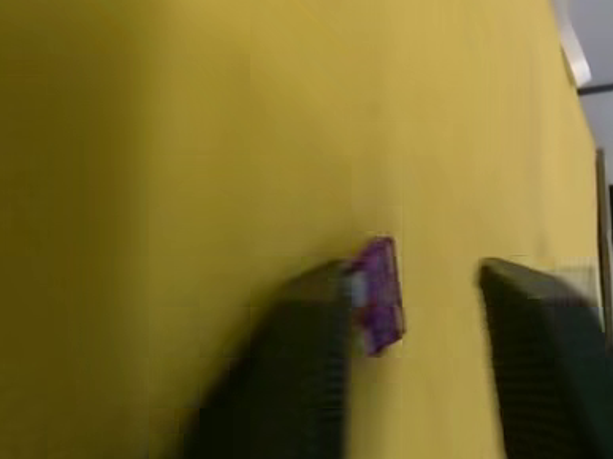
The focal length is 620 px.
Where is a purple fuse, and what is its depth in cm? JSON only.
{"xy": [374, 285], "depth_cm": 10.4}
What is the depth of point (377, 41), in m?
0.14
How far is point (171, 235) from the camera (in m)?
0.07
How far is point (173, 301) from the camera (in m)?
0.07
